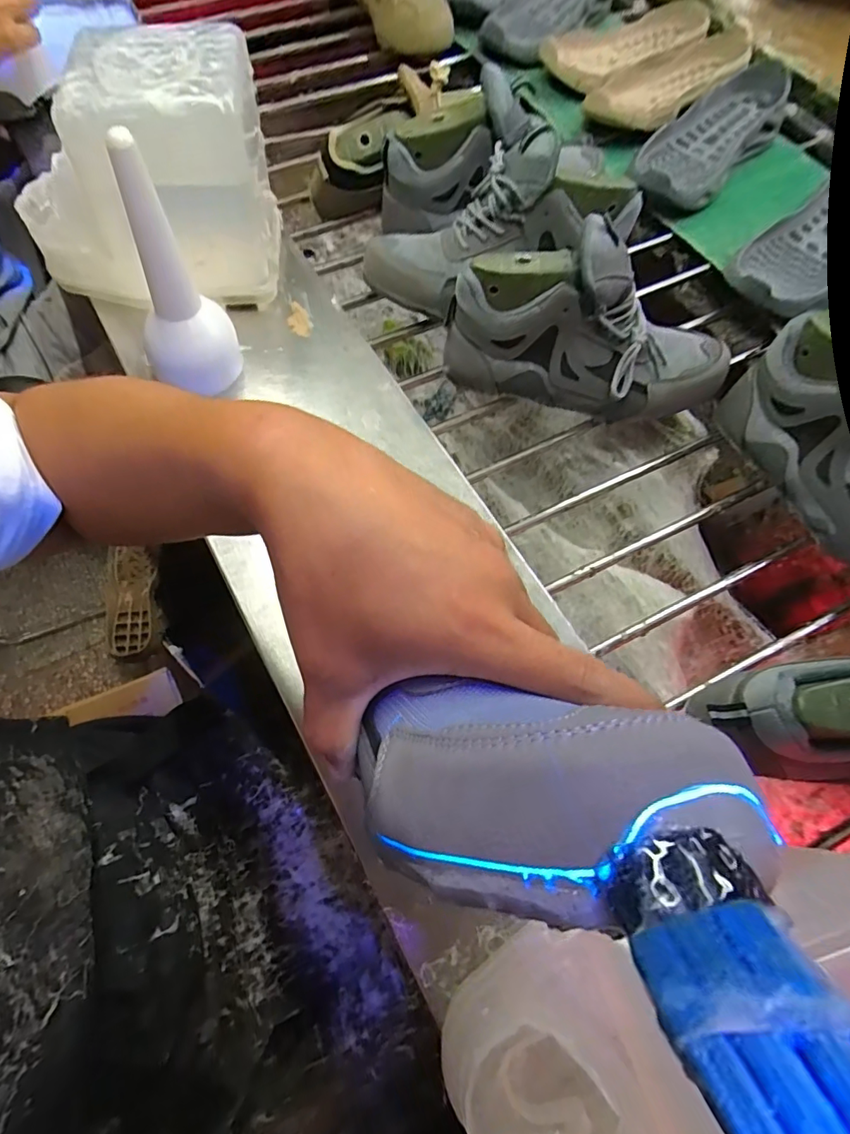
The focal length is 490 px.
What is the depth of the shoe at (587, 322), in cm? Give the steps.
Edges: (444, 351), (730, 351)
True size across the view ≈ 27.3 cm
Size in the image = 730 - 444 = 286 px
Distance = focal length × true size / size in the image = 490 × 27.3 / 286 = 46.8 cm
